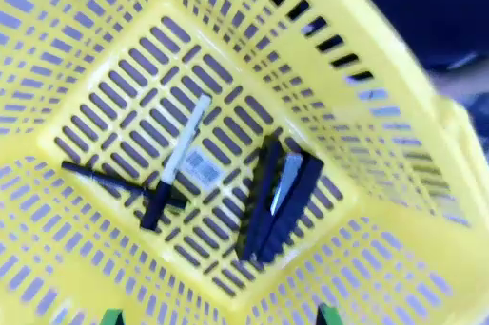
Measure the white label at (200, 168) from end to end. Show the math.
Physical span ≈ 3.8 cm
Opposite edges: (187, 156), (216, 184)
Span in pixels = √((216 - 187)² + (184 - 156)²) = 40 px
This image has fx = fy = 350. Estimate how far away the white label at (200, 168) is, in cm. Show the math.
Distance from the camera = focal length × physical span / span in pixels = 350 × 3.8 / 40 = 33.2 cm
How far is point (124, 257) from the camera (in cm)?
29.6
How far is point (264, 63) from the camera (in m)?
0.249
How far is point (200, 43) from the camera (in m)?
0.285
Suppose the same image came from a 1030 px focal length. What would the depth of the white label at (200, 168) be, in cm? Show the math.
Distance from the camera = focal length × physical span / span in pixels = 1030 × 3.8 / 40 = 97.8 cm
